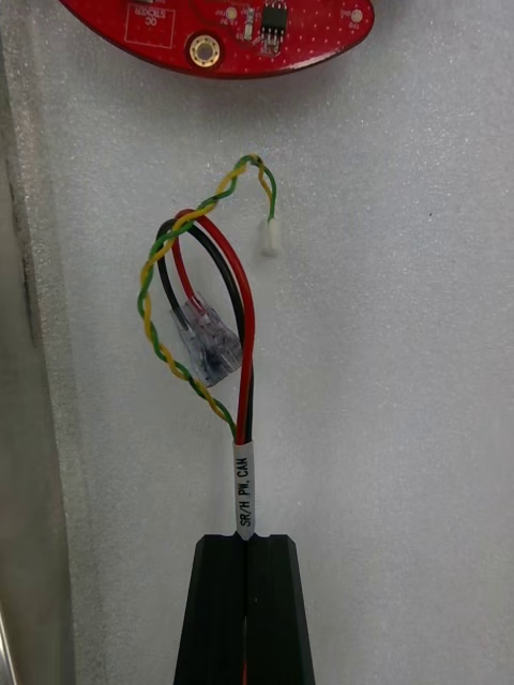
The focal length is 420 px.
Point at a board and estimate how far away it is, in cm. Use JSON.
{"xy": [213, 32], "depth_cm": 8.2}
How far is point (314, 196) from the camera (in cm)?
10.4
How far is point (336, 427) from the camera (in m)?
0.122
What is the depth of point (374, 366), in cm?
11.7
